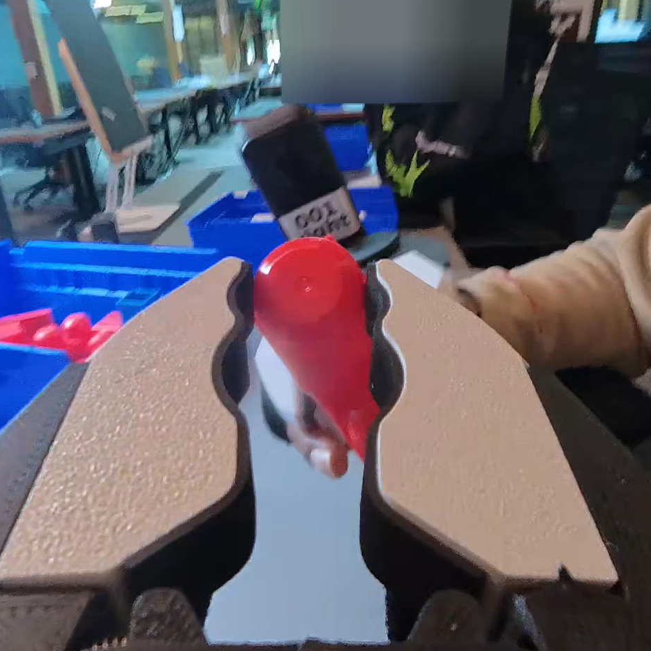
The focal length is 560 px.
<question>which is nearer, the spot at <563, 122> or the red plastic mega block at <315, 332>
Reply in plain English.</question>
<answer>Between the spot at <563, 122> and the red plastic mega block at <315, 332>, the one closer to the camera is the red plastic mega block at <315, 332>.</answer>
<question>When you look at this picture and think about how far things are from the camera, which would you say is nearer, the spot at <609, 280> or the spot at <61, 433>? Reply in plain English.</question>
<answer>Of the spot at <609, 280> and the spot at <61, 433>, the camera is closer to the spot at <61, 433>.</answer>
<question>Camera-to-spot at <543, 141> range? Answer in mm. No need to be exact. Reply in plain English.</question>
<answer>Along the camera's viewing axis, the spot at <543, 141> is 1121 mm out.</answer>
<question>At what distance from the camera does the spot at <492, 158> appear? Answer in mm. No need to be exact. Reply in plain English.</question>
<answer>The estimated depth of the spot at <492, 158> from the camera is 1070 mm.</answer>
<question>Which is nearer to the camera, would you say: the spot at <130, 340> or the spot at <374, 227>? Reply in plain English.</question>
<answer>From the camera's viewpoint, the closer of the spot at <130, 340> and the spot at <374, 227> is the spot at <130, 340>.</answer>
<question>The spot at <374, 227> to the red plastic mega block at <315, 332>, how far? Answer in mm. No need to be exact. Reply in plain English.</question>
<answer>The real-world distance between the spot at <374, 227> and the red plastic mega block at <315, 332> is approximately 789 mm.</answer>
